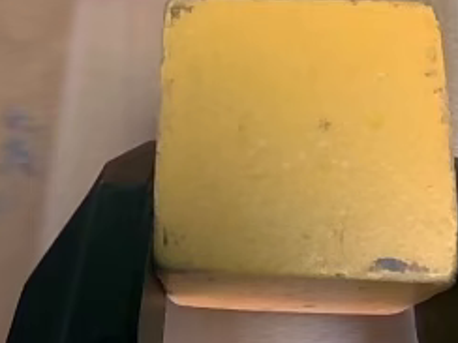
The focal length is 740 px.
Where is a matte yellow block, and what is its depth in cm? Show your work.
Pixel: (306, 171)
Endpoints: (158, 151), (451, 158)
Span in pixels = sqrt((451 - 158)**2 + (158 - 151)**2) = 293 px
True span ~ 3.7 cm
Depth = focal length * true span / span in pixels = 740 * 3.7 / 293 = 9.3 cm
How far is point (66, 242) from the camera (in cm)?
9.0
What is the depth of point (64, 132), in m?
0.149
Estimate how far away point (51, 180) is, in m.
0.145
